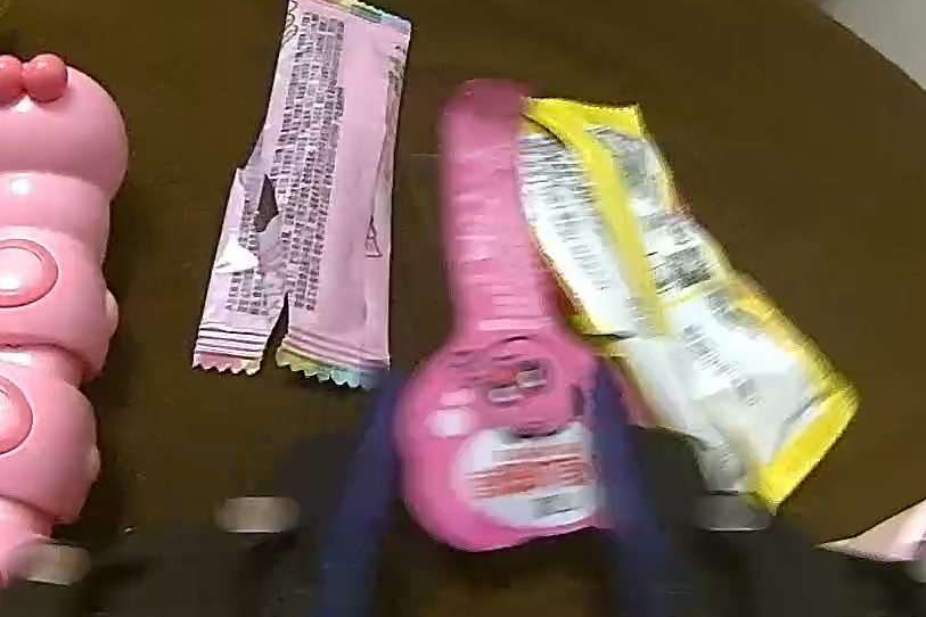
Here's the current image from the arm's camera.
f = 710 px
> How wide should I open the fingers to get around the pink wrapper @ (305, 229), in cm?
Maybe 3.6 cm.
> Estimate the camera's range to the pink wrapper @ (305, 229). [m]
Approximately 0.148 m.
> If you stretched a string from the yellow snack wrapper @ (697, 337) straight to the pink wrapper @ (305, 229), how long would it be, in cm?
Roughly 9.2 cm in a straight line.
